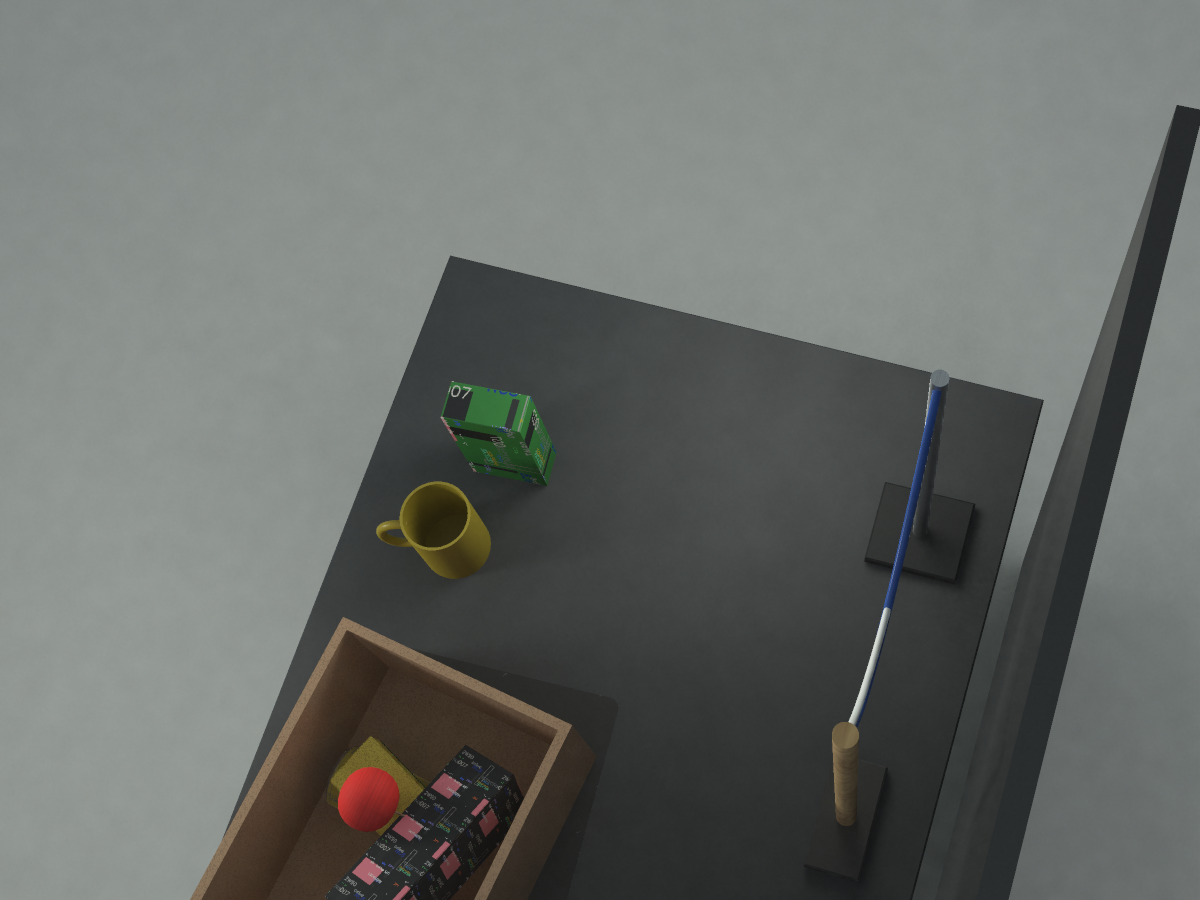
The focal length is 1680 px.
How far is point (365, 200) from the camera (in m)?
2.777
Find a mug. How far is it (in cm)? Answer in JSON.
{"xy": [439, 526], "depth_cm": 188.0}
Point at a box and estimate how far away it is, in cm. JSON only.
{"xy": [499, 433], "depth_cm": 174.7}
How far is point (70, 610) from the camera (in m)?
2.594
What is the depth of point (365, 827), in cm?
161.5
